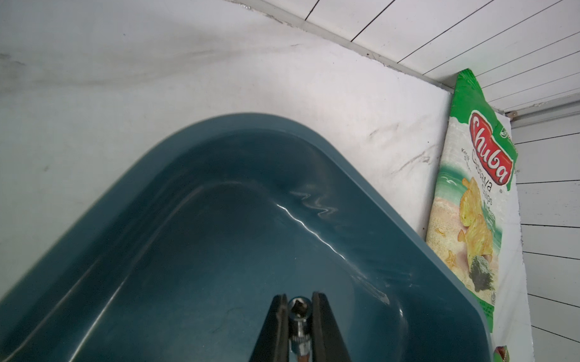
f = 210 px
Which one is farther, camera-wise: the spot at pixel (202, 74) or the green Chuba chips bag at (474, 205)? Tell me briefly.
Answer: Probably the green Chuba chips bag at (474, 205).
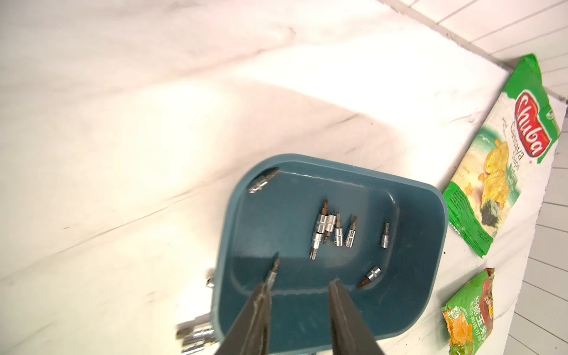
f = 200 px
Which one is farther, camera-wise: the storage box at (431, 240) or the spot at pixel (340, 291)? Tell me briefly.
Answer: Probably the storage box at (431, 240).
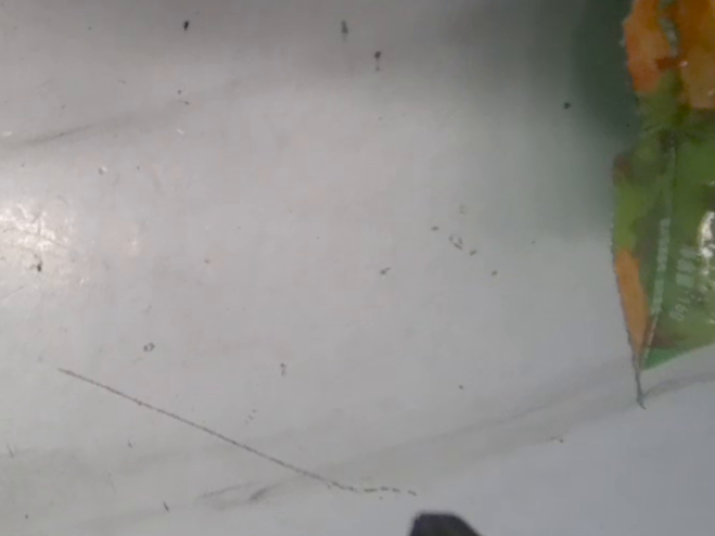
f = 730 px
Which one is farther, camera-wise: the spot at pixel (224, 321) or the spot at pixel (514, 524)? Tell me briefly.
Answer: Probably the spot at pixel (514, 524).
